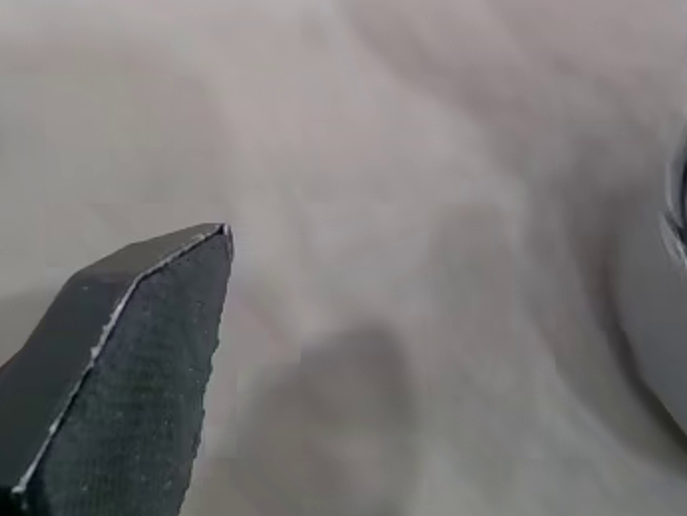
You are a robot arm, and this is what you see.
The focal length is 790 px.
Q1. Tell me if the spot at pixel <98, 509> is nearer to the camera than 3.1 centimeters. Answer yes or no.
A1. no

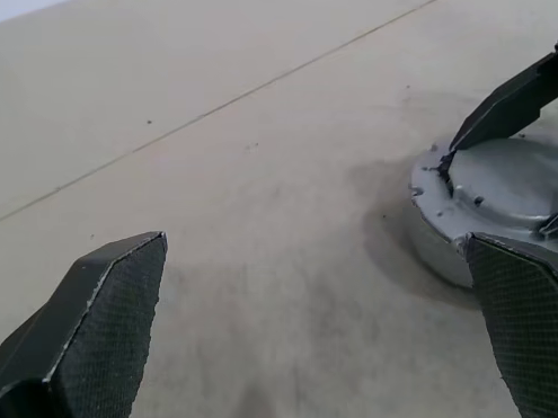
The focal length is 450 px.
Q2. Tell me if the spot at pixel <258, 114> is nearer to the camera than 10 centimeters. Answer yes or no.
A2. no

